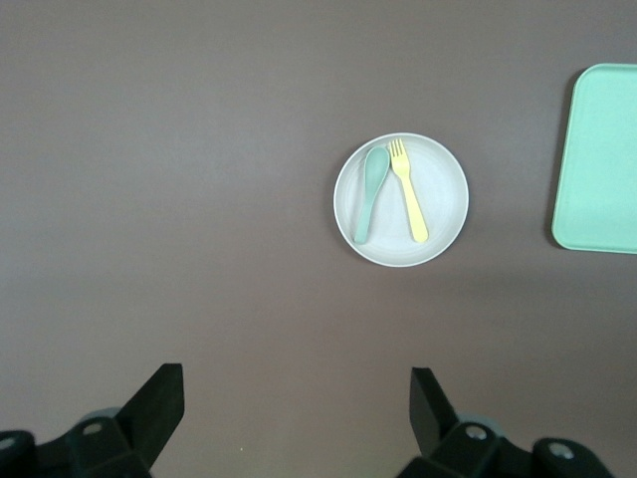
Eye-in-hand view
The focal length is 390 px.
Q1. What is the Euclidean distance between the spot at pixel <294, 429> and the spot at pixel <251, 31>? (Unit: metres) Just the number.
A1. 0.650

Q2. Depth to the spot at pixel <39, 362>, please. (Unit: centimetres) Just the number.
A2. 68.0

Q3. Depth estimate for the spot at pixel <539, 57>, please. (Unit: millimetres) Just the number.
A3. 555

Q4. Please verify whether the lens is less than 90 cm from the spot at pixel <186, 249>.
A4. yes

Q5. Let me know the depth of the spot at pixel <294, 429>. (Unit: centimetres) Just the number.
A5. 66.5

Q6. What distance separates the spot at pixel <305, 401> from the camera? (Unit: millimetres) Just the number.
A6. 657

